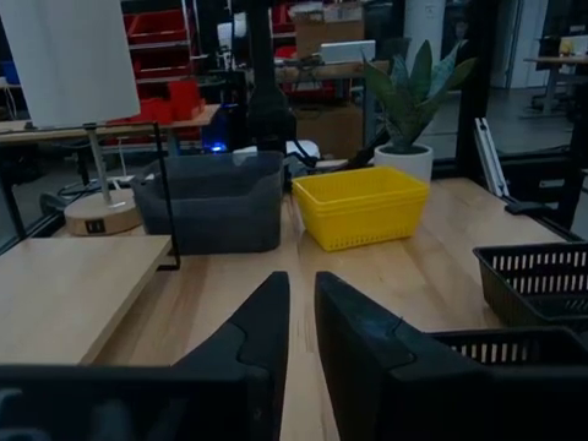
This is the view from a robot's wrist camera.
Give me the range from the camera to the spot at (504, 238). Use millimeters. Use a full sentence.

The estimated depth of the spot at (504, 238) from the camera is 532 millimetres.

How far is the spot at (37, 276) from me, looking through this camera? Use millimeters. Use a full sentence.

From the viewpoint of this photo, the spot at (37, 276) is 391 millimetres away.

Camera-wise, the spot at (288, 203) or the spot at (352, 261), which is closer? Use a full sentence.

In the comparison between the spot at (288, 203) and the spot at (352, 261), the closer to the camera is the spot at (352, 261).

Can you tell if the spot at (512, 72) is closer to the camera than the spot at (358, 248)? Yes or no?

no

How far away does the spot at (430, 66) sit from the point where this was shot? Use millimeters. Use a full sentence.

The spot at (430, 66) lies at roughly 618 millimetres from the camera.

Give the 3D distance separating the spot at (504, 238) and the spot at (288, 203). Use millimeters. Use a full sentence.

Measured in 3D, the distance from the spot at (504, 238) to the spot at (288, 203) is 329 millimetres.

